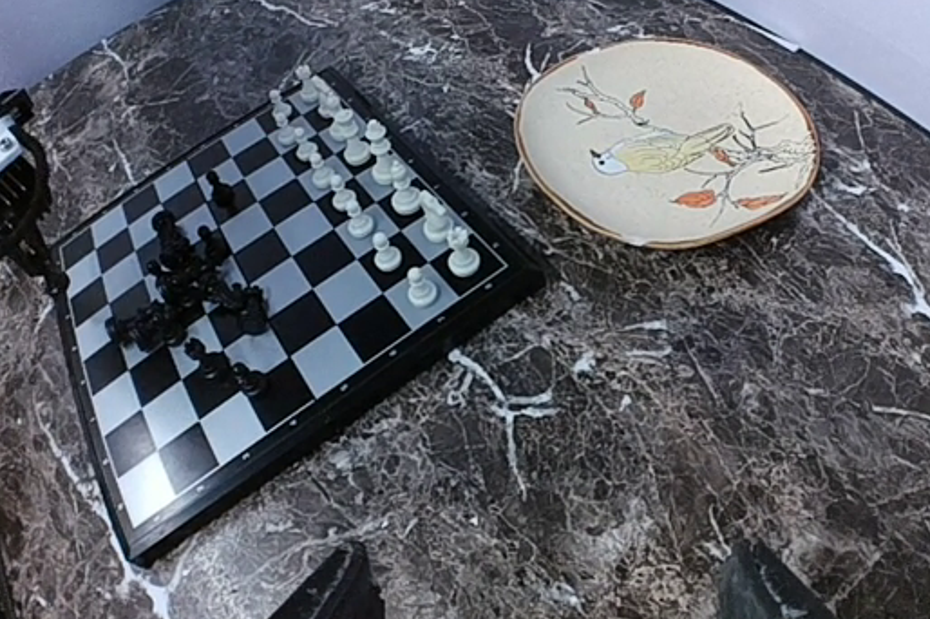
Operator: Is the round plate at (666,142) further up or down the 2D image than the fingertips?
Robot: Up.
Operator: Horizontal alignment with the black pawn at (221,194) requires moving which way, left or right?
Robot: Left.
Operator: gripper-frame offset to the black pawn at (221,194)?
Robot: Left 0.23 m / down 0.04 m / forward 0.31 m.
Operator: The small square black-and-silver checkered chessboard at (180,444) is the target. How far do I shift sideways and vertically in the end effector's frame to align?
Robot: Left 0.20 m / down 0.13 m.
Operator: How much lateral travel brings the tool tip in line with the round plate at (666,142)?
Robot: Right 0.08 m.
